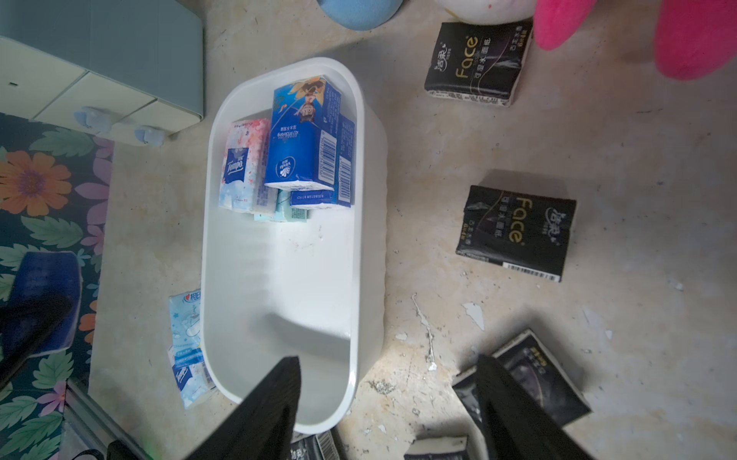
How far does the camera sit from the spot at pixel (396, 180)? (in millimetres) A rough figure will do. 222mm
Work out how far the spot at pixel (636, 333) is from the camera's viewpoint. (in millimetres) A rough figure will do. 150mm
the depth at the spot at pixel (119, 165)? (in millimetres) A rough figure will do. 455mm
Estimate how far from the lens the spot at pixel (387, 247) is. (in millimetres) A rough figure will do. 222mm
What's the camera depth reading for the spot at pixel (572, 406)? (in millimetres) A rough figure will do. 146mm
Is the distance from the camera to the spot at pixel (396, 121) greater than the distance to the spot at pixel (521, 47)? Yes
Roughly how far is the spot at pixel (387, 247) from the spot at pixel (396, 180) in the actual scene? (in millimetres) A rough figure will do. 55mm
